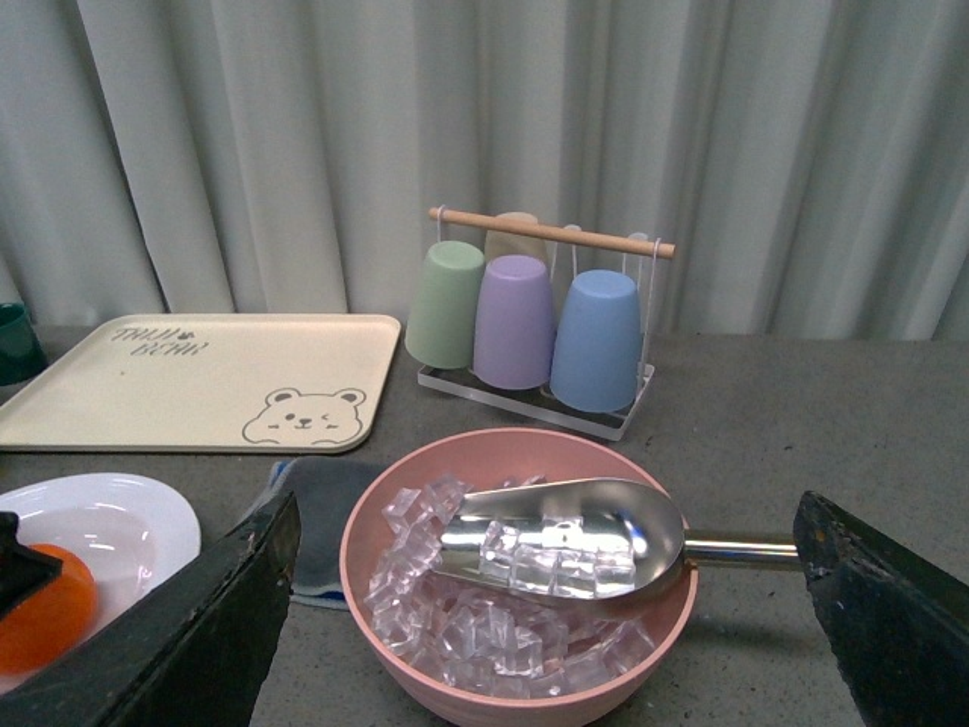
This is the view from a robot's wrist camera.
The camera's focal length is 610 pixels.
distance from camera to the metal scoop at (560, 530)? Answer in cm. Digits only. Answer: 35.9
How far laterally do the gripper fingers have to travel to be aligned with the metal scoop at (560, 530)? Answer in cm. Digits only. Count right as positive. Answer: +3.6
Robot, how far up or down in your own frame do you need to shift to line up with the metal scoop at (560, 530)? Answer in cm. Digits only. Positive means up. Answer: -19.2
